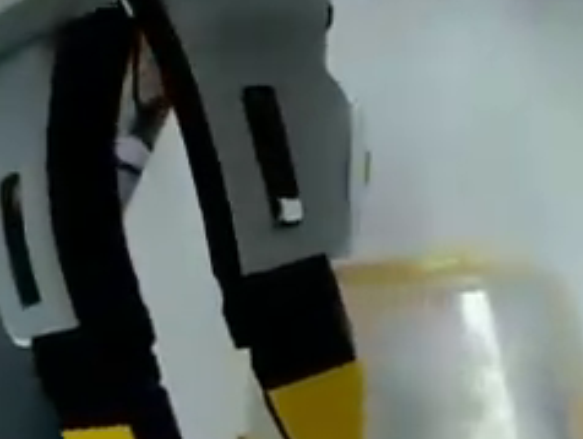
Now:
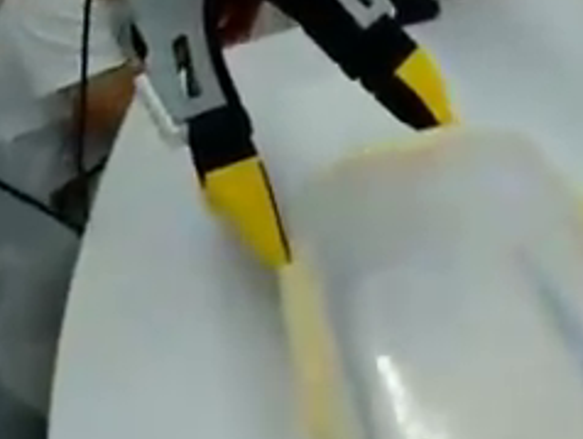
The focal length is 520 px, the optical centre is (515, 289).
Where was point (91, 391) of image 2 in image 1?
hidden
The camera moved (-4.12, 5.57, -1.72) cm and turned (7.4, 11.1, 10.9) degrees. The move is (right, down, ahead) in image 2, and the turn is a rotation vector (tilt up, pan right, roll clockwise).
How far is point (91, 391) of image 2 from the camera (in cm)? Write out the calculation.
In image 1: hidden, so can't triangulate
Depth by eye ≈ 19.9 cm
